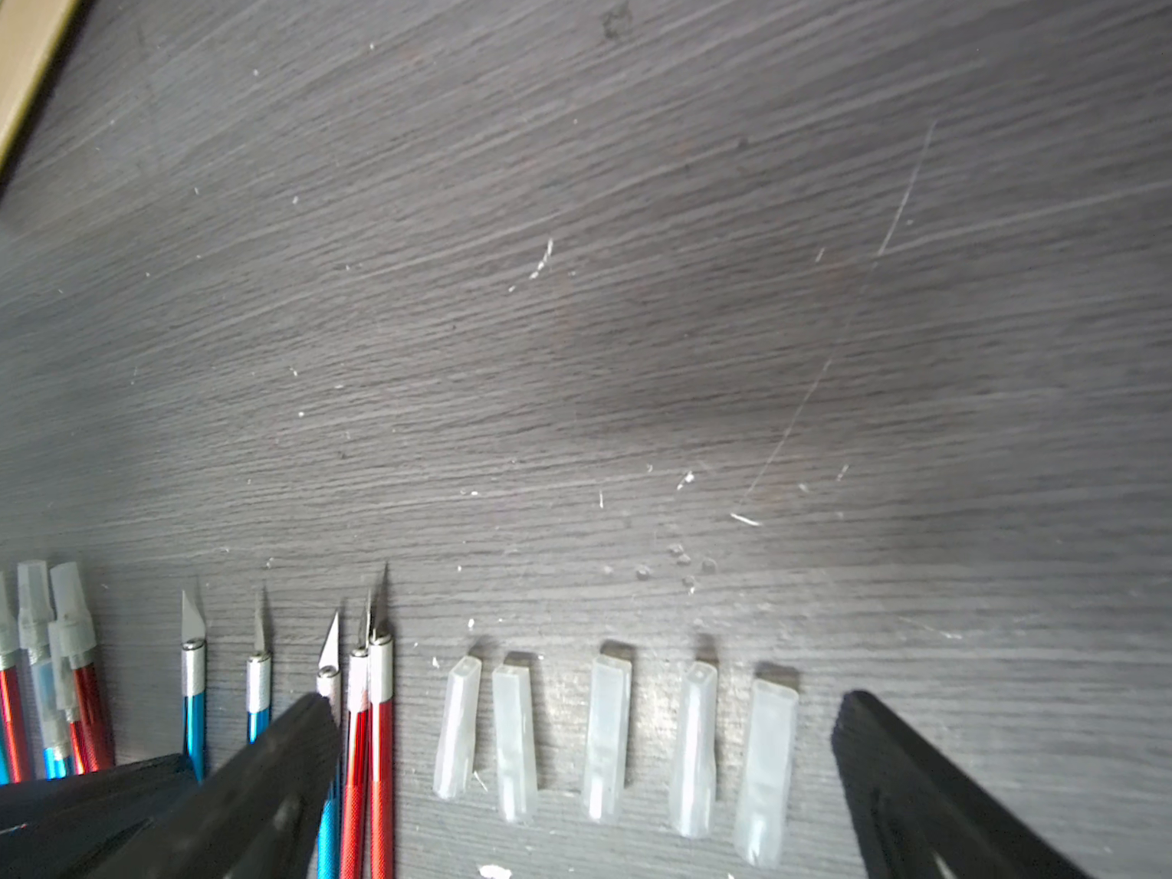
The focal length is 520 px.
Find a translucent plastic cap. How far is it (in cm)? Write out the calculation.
Pixel: (691, 794)
Opposite edges: (687, 836), (707, 663)
Size in the image = √((707 - 687)² + (836 - 663)²) = 174 px
Actual size ≈ 4.7 cm
Depth = focal length × actual size / size in the image = 520 × 4.7 / 174 = 14.0 cm
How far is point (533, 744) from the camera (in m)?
0.17
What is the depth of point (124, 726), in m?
0.26
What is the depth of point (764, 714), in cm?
13.9
